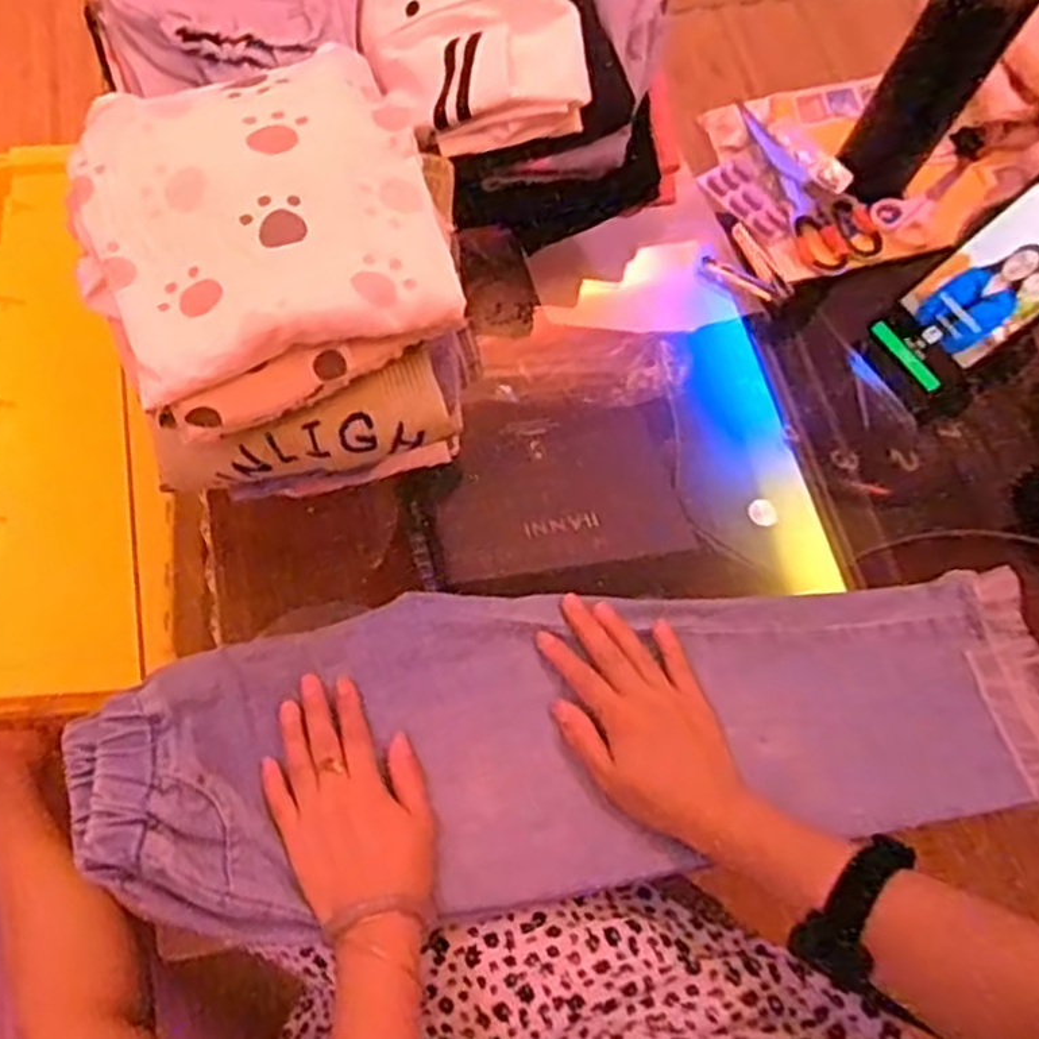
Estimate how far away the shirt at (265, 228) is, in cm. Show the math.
Edges: (76, 272), (423, 170)
Physical size: about 19.2 cm
Apparent size = sqrt((423 - 76)^2 + (272 - 170)^2) = 362 px
Focal length: about 900 px
Depth = focal length * physical size / apparent size = 900 * 19.2 / 362 = 47.7 cm
